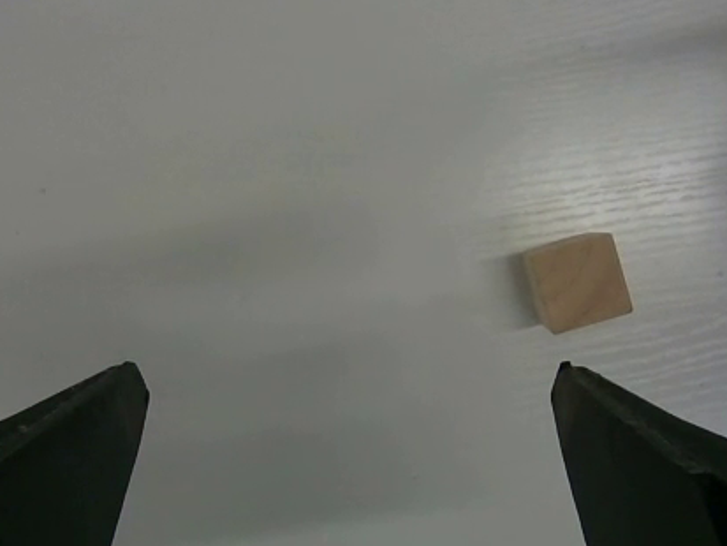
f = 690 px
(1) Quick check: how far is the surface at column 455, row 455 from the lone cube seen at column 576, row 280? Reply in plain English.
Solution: Straight line: 8.9 centimeters.
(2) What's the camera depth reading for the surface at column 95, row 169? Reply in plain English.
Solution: Around 28.5 centimeters.
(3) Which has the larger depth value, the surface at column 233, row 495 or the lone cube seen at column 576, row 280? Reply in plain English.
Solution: The surface at column 233, row 495 is further away.
